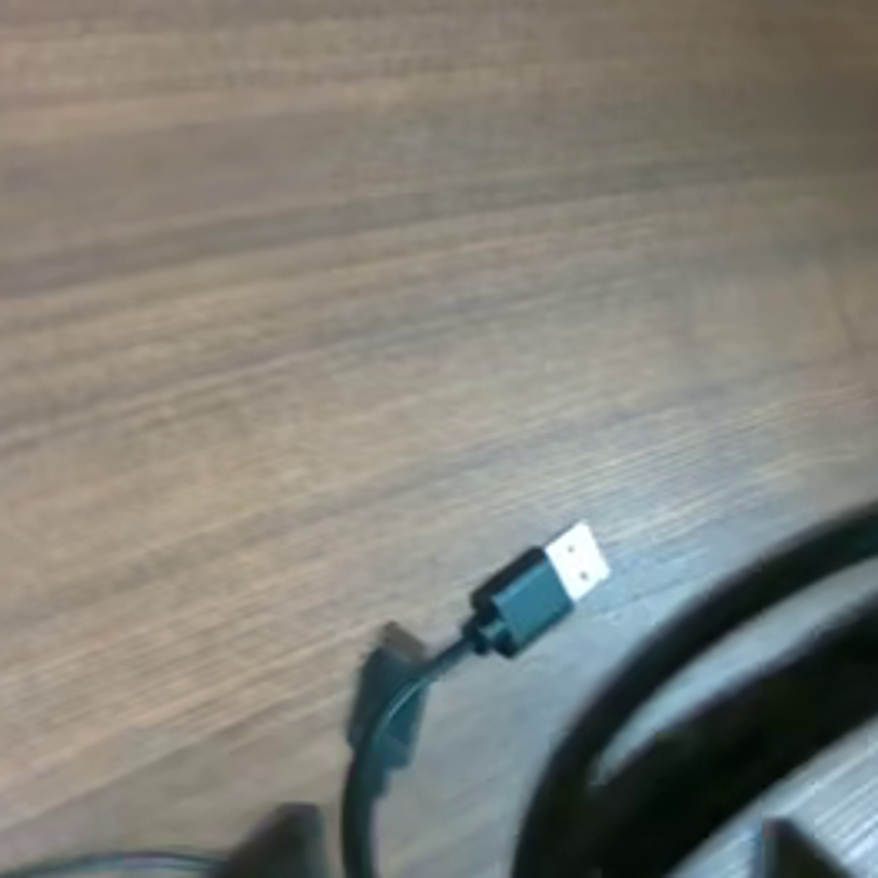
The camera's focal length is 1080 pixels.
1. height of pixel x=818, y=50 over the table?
Its height is 0.0 cm.
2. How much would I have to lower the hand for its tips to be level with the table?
I'd estimate 26.5 cm.
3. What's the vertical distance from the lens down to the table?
The camera is at 35.4 cm.
